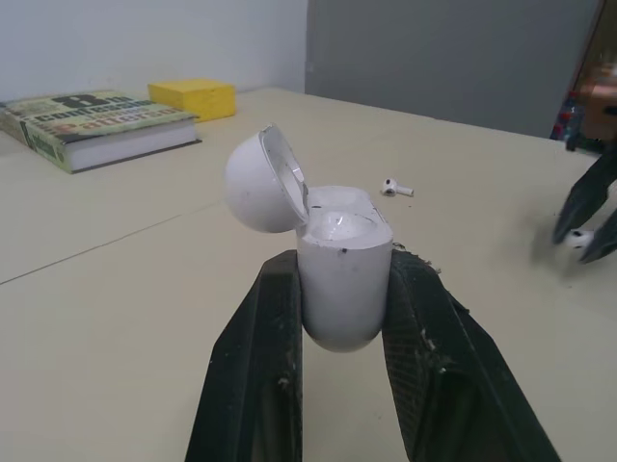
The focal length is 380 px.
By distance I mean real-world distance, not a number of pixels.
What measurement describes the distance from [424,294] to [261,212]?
0.117 feet

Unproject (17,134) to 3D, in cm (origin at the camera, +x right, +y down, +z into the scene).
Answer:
(-33.7, -11.5, 43.4)

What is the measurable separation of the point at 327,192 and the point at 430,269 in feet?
0.10

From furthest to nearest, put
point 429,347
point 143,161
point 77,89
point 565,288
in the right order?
point 77,89
point 143,161
point 565,288
point 429,347

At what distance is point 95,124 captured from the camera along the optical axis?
0.40 metres

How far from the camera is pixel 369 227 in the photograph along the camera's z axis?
79 mm

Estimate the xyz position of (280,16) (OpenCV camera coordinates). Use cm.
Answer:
(-5.9, -44.9, 77.8)

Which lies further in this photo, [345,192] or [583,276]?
[583,276]

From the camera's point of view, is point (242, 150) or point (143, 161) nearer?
point (242, 150)

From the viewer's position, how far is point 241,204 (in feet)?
0.26

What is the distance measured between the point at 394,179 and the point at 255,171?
1.056ft

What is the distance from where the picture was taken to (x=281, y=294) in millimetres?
71

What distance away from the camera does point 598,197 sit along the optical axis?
24.1 centimetres

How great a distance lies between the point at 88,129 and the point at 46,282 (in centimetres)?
22.0

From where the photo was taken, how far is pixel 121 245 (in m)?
0.26

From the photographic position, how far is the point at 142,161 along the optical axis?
16.07 inches

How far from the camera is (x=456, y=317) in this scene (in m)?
0.07

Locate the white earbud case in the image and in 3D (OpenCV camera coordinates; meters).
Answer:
[339, 274], at (0.006, 0.008, 0.074)
